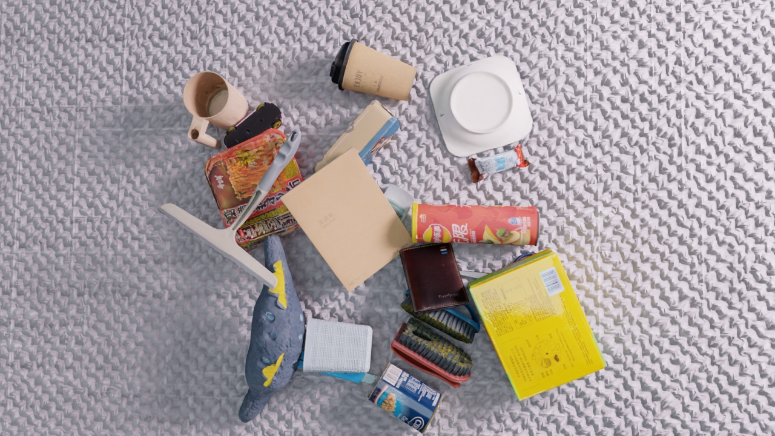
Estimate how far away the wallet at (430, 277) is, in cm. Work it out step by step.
Edges: (425, 244), (442, 309)
Real size across the view ≈ 11.6 cm
Size in pixels = √((442 − 425)² + (309 − 244)²) = 67 px
Focal length ≈ 560 px
Distance from the camera = focal length × real size / size in pixels = 560 × 11.6 / 67 = 97.0 cm
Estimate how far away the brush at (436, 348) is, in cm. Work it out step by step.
Edges: (397, 331), (470, 377)
Real size across the view ≈ 14.9 cm
Size in pixels = √((470 − 397)² + (377 − 331)²) = 86 px
Distance from the camera = focal length × real size / size in pixels = 560 × 14.9 / 86 = 97.0 cm
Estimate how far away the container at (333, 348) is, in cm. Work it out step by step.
Edges: (304, 345), (371, 345)
Real size across the view ≈ 11.6 cm
Size in pixels = 371 − 304 = 67 px
Distance from the camera = focal length × real size / size in pixels = 560 × 11.6 / 67 = 97.0 cm
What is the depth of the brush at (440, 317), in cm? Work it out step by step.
Edges: (405, 293), (479, 330)
Real size across the view ≈ 14.5 cm
Size in pixels = √((479 − 405)² + (330 − 293)²) = 83 px
Distance from the camera = focal length × real size / size in pixels = 560 × 14.5 / 83 = 97.8 cm
